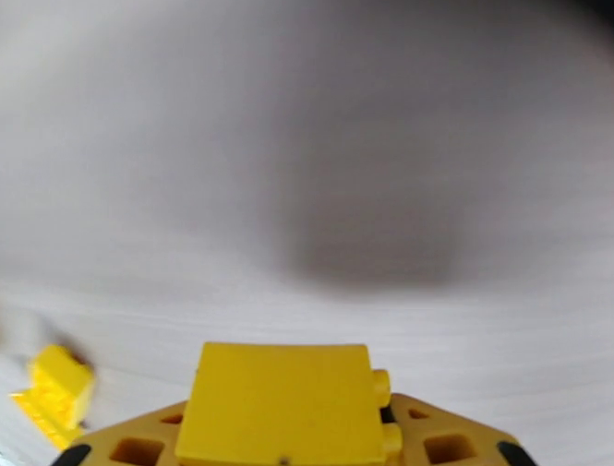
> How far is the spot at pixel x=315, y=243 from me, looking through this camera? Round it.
I'd estimate 11 centimeters.
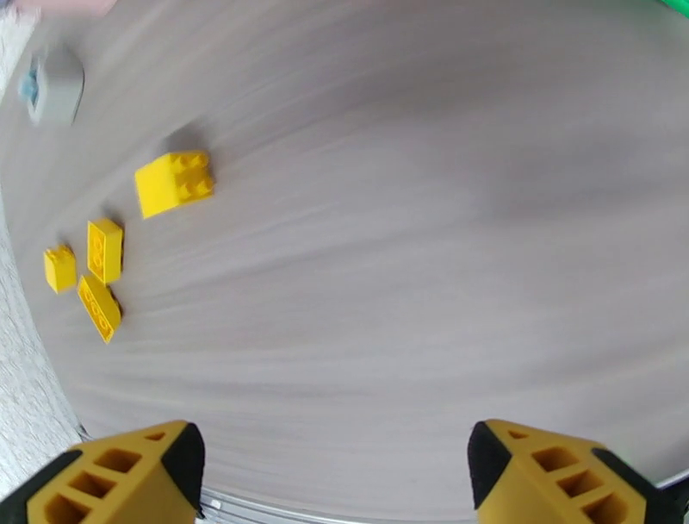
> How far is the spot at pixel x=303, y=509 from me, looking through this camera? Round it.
I'd estimate 29 centimeters.
